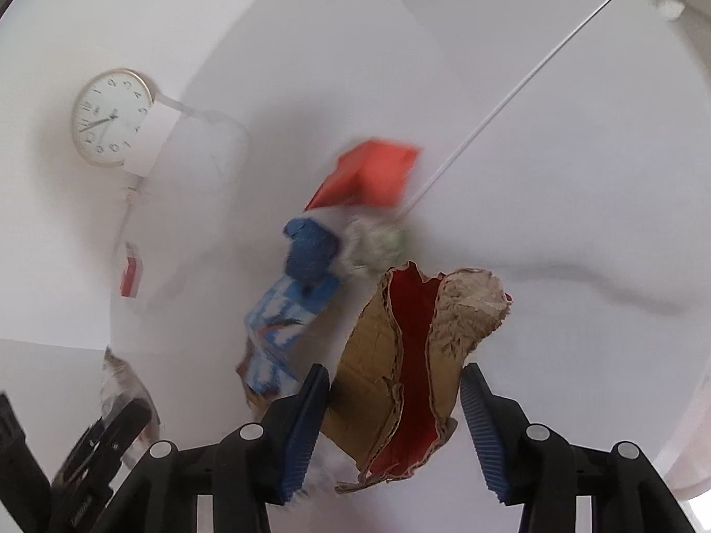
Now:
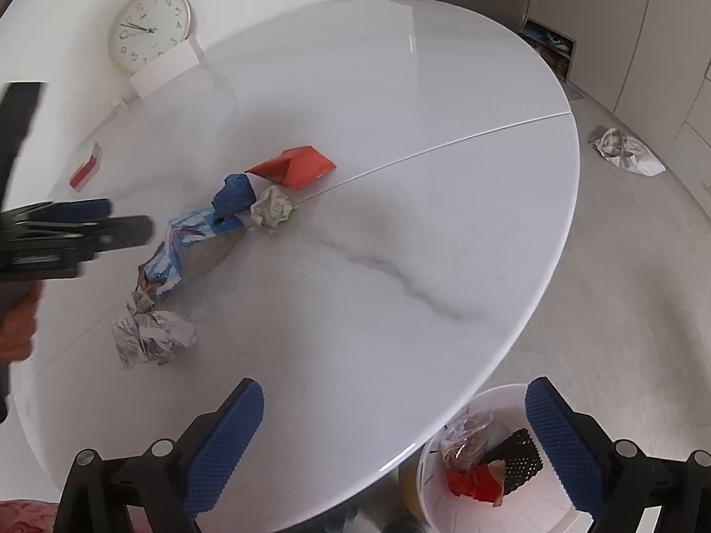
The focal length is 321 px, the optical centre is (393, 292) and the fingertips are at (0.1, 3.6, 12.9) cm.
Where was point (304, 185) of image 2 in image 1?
[396, 195]
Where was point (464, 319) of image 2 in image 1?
[677, 309]
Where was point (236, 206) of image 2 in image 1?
[319, 264]
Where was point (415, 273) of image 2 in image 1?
[608, 266]
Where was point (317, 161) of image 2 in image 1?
[393, 155]
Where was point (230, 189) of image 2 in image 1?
[302, 246]
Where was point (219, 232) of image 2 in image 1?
[318, 309]
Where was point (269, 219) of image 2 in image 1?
[375, 262]
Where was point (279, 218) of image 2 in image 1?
[388, 255]
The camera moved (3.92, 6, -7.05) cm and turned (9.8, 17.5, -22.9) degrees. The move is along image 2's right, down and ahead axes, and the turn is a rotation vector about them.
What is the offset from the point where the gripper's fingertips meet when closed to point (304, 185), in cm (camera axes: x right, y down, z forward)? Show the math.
Match in image 1: (396, 195)
Lens distortion: too large to triangulate
Depth by eye ≈ 26.4 cm
Right of the camera ≈ -7.8 cm
Down from the camera ≈ -9.4 cm
Offset = (right, down, depth) - fingertips = (-7.8, -9.4, 26.4) - (0.1, 3.6, 12.9) = (-7.9, -13.0, 13.5) cm
Would the fingertips close on that exact spot? no
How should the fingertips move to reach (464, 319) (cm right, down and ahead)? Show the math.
Match in image 1: (677, 309)
Lens distortion: too large to triangulate
Depth by eye ≈ 21.0 cm
Right of the camera = (x - centre x) * depth / focal length = (464 - 393) * 21.0 / 321 = 4.6 cm
Down from the camera = (y - centre y) * depth / focal length = (319 - 292) * 21.0 / 321 = 1.8 cm
Offset = (right, down, depth) - fingertips = (4.6, 1.8, 21.0) - (0.1, 3.6, 12.9) = (4.5, -1.8, 8.1) cm
Would the fingertips close on that exact spot? no
